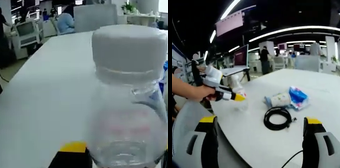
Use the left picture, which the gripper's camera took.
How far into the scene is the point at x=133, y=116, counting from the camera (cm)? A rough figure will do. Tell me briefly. The camera depth at the point at x=133, y=116 is 6 centimetres.
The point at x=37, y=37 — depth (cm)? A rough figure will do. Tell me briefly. The depth of the point at x=37, y=37 is 242 centimetres.
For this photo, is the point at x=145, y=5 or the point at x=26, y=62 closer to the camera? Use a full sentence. Depth-wise, of the point at x=145, y=5 and the point at x=26, y=62, the nearer is the point at x=26, y=62.
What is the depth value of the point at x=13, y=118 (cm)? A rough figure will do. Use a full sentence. The range from the camera to the point at x=13, y=118 is 28 centimetres.
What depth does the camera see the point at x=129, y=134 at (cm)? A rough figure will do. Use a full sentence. The camera is separated from the point at x=129, y=134 by 6 centimetres.
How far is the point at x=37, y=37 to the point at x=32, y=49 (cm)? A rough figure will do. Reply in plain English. Straight-line distance, the point at x=37, y=37 to the point at x=32, y=49: 54 centimetres.
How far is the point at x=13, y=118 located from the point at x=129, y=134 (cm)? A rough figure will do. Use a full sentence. As the crow flies, the point at x=13, y=118 to the point at x=129, y=134 is 30 centimetres.
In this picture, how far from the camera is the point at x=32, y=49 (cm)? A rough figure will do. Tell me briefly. The camera depth at the point at x=32, y=49 is 286 centimetres.
